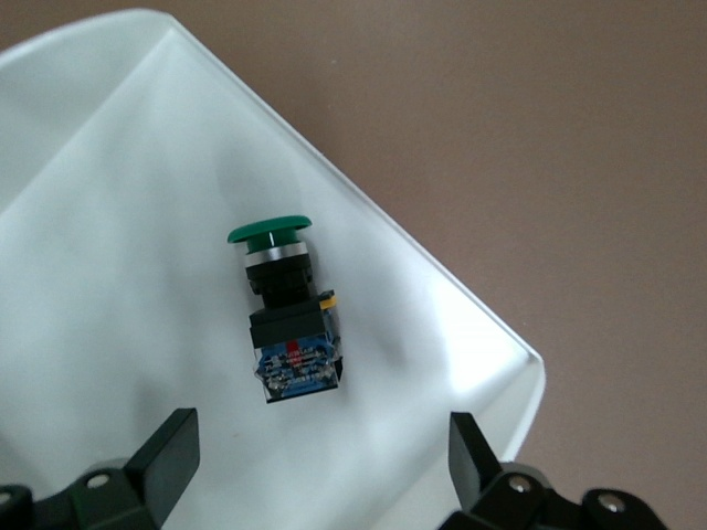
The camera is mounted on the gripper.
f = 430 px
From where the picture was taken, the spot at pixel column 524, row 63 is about 0.278m away.
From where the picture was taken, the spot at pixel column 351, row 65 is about 0.285m away.
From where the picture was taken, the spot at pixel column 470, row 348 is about 0.213m away.
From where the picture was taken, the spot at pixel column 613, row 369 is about 0.274m away.
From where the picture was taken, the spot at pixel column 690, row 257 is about 0.271m away.
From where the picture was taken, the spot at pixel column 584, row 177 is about 0.275m away.
